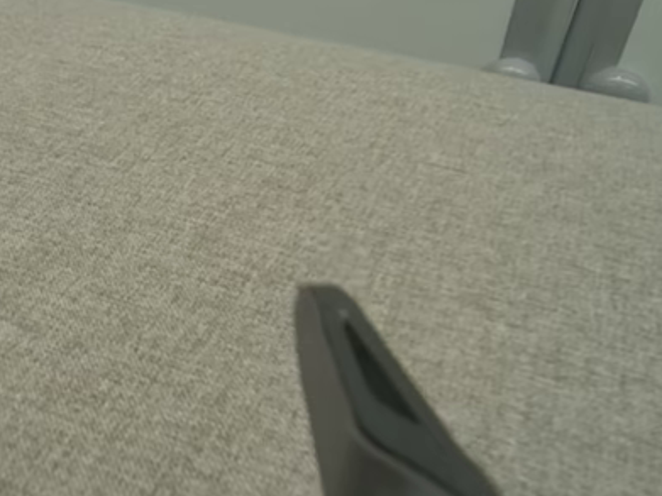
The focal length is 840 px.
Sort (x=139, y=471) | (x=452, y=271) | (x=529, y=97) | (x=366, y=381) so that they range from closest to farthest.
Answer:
1. (x=366, y=381)
2. (x=139, y=471)
3. (x=452, y=271)
4. (x=529, y=97)

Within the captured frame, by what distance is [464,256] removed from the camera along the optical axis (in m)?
0.182

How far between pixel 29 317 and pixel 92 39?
12.7 centimetres

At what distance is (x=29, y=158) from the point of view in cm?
18.7

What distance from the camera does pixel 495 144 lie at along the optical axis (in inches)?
8.95

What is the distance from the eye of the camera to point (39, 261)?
15.9cm

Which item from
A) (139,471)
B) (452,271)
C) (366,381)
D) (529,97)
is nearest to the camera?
(366,381)

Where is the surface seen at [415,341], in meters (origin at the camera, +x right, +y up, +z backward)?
(0.014, -0.017, -0.159)

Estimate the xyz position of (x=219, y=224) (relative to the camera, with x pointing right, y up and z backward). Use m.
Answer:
(-0.023, 0.005, -0.178)

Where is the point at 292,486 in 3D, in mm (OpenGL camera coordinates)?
(-6, -36, -130)

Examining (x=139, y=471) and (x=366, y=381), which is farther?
(x=139, y=471)

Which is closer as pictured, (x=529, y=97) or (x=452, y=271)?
(x=452, y=271)

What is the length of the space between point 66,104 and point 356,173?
76 mm

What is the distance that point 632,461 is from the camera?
0.146 metres

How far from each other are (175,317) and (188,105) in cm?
8.4

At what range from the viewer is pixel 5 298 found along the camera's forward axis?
0.148 metres

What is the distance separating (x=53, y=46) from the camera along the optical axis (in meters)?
0.239

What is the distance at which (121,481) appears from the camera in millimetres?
124

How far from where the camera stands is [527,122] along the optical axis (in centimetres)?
24.1

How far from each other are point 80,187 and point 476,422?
0.311 feet

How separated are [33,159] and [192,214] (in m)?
0.042

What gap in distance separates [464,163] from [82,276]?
10.1 centimetres
